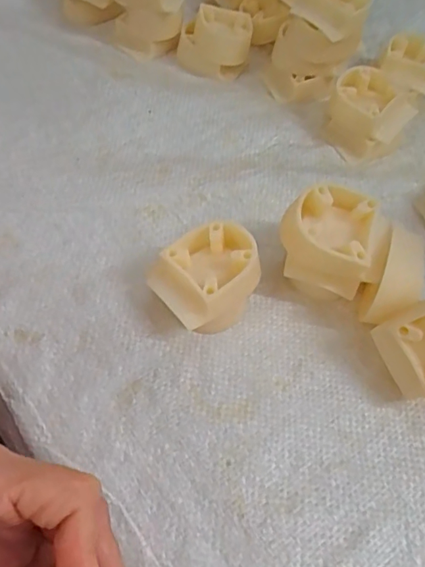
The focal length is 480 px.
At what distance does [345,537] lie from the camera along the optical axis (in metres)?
0.237

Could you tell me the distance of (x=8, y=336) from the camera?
0.910ft

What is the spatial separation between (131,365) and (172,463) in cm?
5.9

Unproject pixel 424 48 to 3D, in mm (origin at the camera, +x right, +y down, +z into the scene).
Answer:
(186, -206, 418)

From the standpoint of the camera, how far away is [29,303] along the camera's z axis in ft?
0.948

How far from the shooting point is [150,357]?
10.98 inches

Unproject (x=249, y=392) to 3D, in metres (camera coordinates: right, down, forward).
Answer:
(0.021, 0.062, 0.273)

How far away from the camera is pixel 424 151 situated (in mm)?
393

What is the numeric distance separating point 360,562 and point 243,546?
56mm

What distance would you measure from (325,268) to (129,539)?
171 mm

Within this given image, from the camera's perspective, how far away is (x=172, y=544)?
0.753ft

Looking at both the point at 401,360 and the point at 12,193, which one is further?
the point at 12,193

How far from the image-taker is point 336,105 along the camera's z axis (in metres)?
0.383

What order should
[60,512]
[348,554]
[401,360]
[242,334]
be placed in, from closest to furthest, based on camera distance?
[60,512], [348,554], [401,360], [242,334]

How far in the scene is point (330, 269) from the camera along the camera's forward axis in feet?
0.890

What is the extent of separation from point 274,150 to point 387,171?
9.0 centimetres

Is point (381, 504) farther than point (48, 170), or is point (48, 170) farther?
point (48, 170)

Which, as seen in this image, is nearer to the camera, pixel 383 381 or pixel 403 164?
pixel 383 381

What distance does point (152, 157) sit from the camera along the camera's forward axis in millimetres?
360

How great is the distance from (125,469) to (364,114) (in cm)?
29.9

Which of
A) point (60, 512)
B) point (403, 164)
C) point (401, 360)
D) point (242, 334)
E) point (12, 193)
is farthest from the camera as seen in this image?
point (403, 164)

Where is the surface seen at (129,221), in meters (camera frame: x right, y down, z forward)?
(-0.056, -0.042, 0.325)

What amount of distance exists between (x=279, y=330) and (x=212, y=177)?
127 mm
